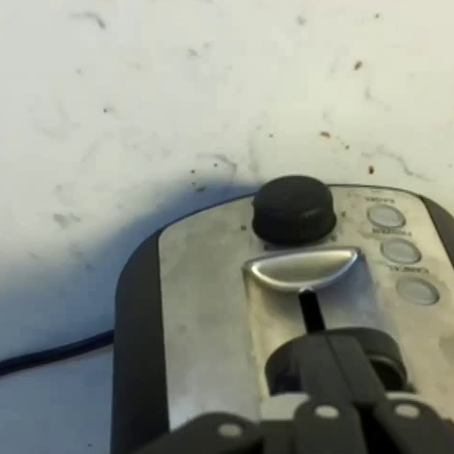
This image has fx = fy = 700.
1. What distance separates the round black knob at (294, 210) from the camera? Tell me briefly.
The round black knob at (294, 210) lies at roughly 9.1 in from the camera.
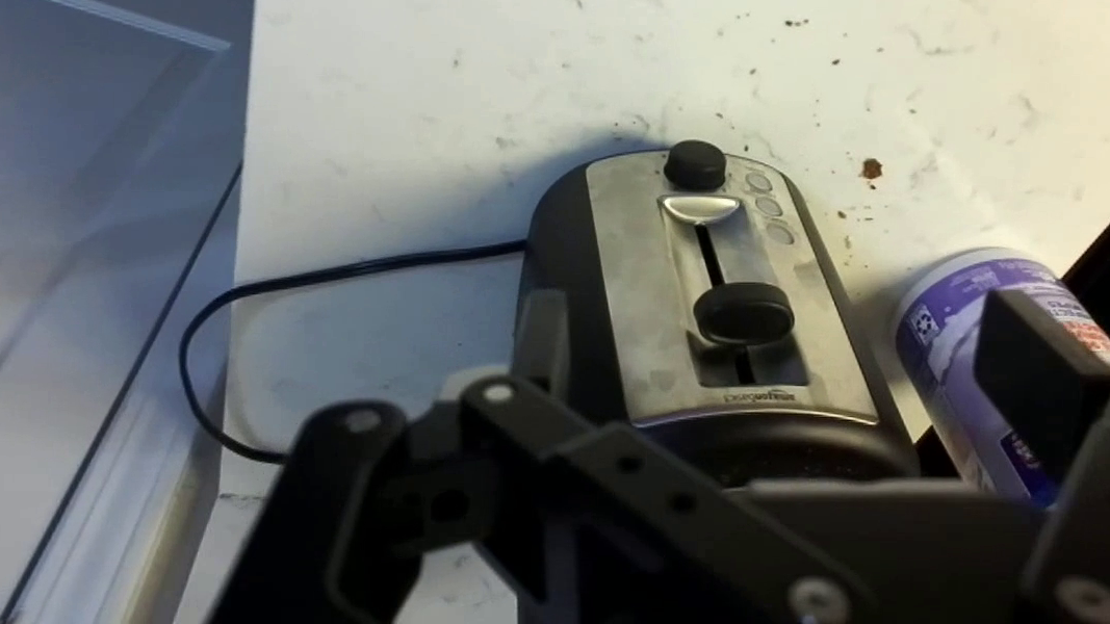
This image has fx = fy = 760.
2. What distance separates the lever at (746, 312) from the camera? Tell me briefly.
The lever at (746, 312) lies at roughly 10.7 in from the camera.
